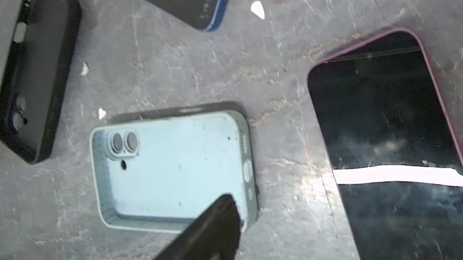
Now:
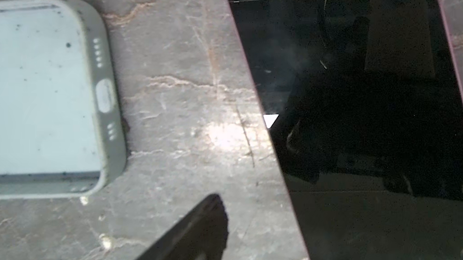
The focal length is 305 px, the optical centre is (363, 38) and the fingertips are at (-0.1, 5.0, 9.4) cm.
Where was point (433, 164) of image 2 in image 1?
[455, 232]
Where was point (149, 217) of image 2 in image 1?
[269, 255]
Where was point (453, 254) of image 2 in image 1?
out of view
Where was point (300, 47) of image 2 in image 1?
[359, 143]
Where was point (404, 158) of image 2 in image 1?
[433, 226]
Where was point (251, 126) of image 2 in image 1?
[331, 194]
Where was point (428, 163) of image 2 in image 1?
[451, 230]
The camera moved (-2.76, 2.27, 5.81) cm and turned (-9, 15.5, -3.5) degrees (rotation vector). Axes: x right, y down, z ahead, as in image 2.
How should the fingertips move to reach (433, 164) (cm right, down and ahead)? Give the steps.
In image 1: (455, 232)
Lens distortion: small
Without the rotation = (455, 232) rotated by (9, -15.5, 3.5) degrees = (357, 167)
Disparity in x = 357 − 433 = -76 px
Pixels from centre = 357 − 363 = -6 px
Depth = (focal length × move right − pixels from centre × move ahead) / disparity = (305 × (-2.76) − (-6) × 5.81) / (-76) = (-841.8 − (-34.86)) / (-76) = -806.94 / (-76) = 10.6 cm
Right of the camera ≈ 2.4 cm
Down from the camera ≈ 4.1 cm
From the fingertips = (right, down, depth) − fingertips = (2.4, 4.1, 10.6) − (-0.1, 5.0, 9.4) = (2.5, -0.9, 1.2) cm
Between the fingers? maybe
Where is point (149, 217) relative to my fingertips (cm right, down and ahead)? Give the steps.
In image 1: (269, 255)
Lens distortion: small
Without the rotation = (269, 255) rotated by (9, -15.5, 3.5) degrees = (170, 203)
Disparity in x = 170 − 149 = 21 px
Pixels from centre = 170 − 363 = -193 px
Depth = (focal length × move right − pixels from centre × move ahead) / disparity = (305 × (-2.76) − (-193) × 5.81) / 21 = (-841.8 − (-1121.33)) / 21 = 279.53 / 21 = 13.3 cm
Right of the camera ≈ -9.4 cm
Down from the camera ≈ 7.4 cm
From the fingertips = (right, down, depth) − fingertips = (-9.4, 7.4, 13.3) − (-0.1, 5.0, 9.4) = (-9.3, 2.4, 3.9) cm
Between the fingers? no
